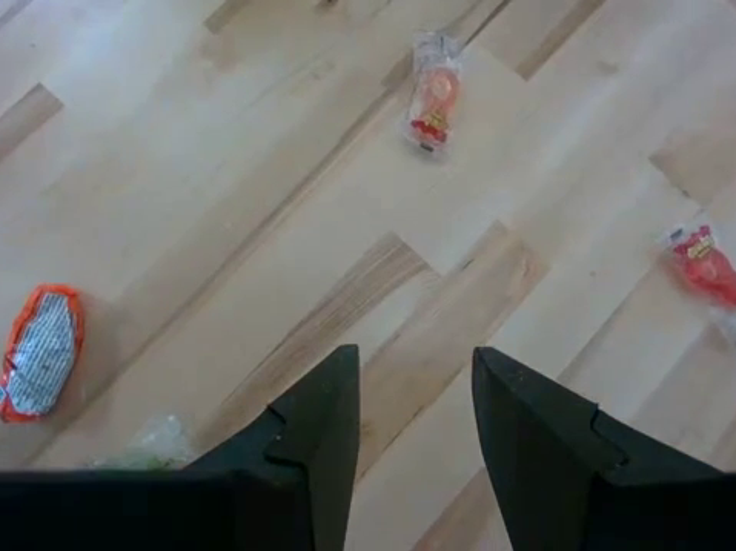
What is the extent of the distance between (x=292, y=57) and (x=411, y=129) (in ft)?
0.28

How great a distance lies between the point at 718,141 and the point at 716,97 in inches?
1.17

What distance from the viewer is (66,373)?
0.27 metres

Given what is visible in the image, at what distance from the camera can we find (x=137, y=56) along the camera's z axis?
30.8 centimetres

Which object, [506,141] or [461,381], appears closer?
[461,381]

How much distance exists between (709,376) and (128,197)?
35.6cm

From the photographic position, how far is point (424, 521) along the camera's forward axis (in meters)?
0.27

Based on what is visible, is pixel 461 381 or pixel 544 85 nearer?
pixel 461 381

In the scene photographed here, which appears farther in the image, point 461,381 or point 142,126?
point 142,126

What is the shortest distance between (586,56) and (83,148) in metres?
0.32

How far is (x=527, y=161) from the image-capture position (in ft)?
0.99

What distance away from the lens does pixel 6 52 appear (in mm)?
308

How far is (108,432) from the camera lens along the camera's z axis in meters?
0.28

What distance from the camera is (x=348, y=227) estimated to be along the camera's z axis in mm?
294

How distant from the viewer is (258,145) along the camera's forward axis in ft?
0.99

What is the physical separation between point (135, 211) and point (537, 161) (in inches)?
9.51

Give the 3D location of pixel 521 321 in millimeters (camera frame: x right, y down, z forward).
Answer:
(89, 27, 287)

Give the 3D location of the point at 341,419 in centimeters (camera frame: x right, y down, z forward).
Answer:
(-0.4, 2.2, 7.7)

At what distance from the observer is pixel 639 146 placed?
303mm

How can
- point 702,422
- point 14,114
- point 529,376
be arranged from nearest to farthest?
point 529,376
point 702,422
point 14,114

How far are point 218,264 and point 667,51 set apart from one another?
31.0cm

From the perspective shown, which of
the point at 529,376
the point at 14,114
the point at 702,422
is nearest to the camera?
the point at 529,376

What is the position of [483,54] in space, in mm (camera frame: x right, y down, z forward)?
(72, -139, 311)
